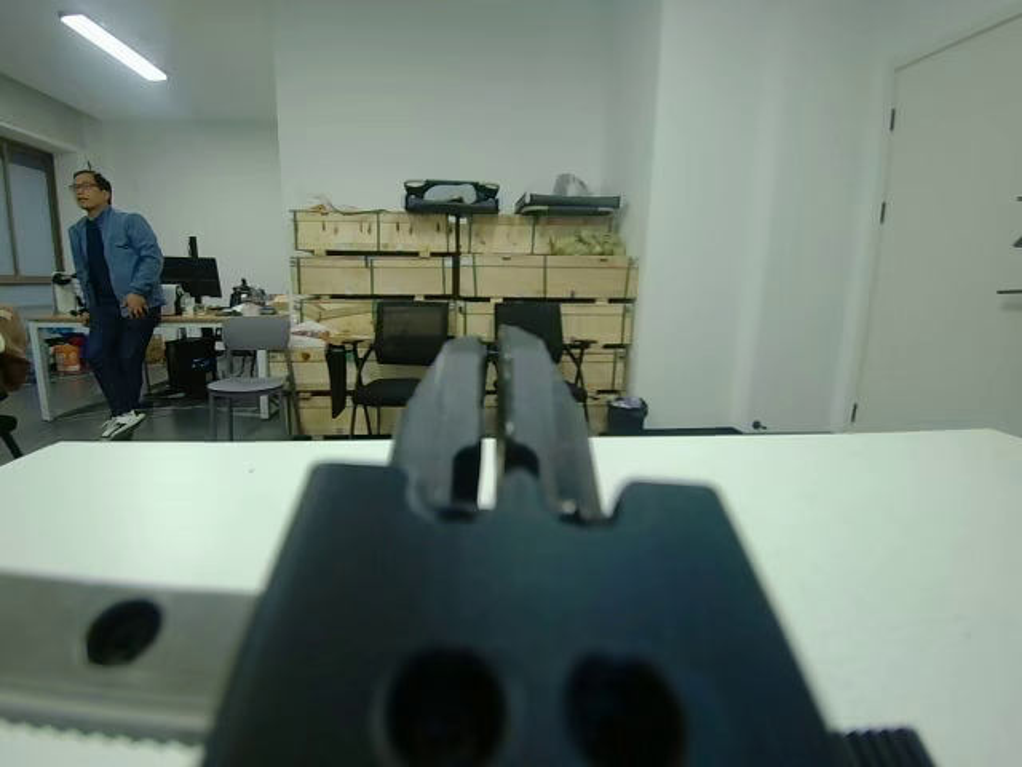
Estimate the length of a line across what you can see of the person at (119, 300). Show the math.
Real span: about 46.5 cm
Edges: (86, 306), (161, 293)
Span in the image = sqrt((161 - 86)^2 + (306 - 293)^2) = 76 px
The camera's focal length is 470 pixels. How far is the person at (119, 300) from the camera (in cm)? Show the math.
Depth = focal length * real span / span in the image = 470 * 46.5 / 76 = 287.6 cm
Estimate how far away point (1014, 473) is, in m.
0.555
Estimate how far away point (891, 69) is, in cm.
230.6
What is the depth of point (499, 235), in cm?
307.6
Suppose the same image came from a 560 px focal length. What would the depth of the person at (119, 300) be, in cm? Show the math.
Depth = focal length * real span / span in the image = 560 * 46.5 / 76 = 342.6 cm
